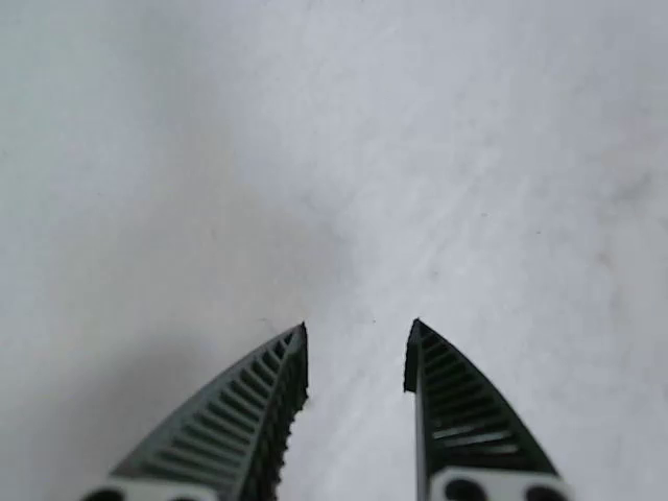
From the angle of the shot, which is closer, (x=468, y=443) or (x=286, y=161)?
(x=468, y=443)

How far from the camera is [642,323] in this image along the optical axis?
6.17 inches

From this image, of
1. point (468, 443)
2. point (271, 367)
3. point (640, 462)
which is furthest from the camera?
point (640, 462)

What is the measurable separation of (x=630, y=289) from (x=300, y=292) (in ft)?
0.359

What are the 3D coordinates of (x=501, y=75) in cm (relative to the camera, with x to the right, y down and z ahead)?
(6.1, -5.8, 16.3)

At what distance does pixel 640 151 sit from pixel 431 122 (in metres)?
0.071

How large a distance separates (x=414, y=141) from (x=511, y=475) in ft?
0.367

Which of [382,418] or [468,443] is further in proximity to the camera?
[382,418]

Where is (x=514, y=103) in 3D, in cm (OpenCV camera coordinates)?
(6.5, -4.8, 16.2)

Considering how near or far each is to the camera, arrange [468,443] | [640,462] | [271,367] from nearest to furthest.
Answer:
[468,443] < [271,367] < [640,462]

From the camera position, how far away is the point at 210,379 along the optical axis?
0.516 feet

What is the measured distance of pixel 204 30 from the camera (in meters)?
0.167

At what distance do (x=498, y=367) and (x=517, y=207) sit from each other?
54 millimetres

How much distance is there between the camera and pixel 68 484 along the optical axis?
15.7 cm

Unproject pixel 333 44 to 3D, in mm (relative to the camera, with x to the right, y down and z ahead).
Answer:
(4, -69, 165)

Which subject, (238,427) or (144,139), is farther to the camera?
(144,139)

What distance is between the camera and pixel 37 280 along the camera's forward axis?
0.533 feet

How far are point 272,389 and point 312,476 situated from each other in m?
0.073

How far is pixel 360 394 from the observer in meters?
0.157

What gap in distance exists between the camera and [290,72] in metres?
0.165

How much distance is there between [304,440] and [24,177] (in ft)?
0.430

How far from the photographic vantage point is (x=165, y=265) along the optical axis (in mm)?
161

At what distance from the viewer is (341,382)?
157mm
